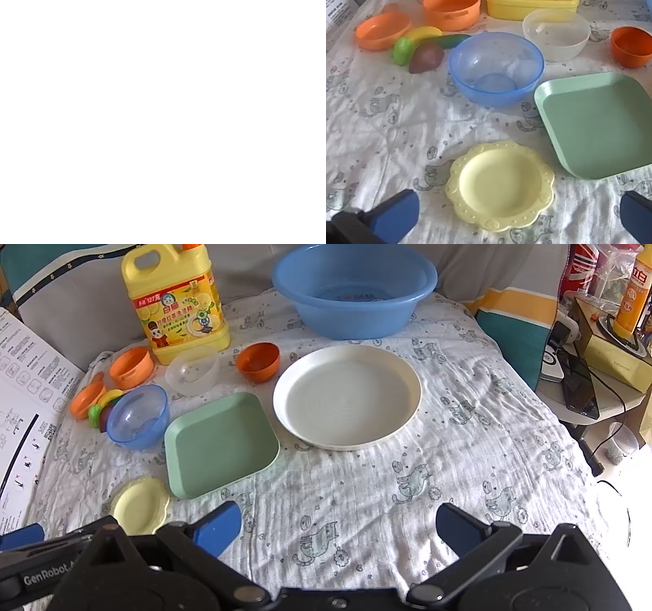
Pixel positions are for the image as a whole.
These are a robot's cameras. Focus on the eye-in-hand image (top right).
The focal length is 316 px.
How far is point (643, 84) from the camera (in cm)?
39.4
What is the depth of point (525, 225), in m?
0.255
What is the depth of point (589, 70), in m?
0.406
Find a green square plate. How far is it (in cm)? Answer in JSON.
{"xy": [603, 122], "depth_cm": 34.5}
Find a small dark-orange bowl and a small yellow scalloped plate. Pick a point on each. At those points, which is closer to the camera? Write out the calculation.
Small dark-orange bowl: at (633, 45), depth ~ 42.2 cm
Small yellow scalloped plate: at (500, 185), depth ~ 28.8 cm
Depths: 28.8 < 42.2
Answer: small yellow scalloped plate
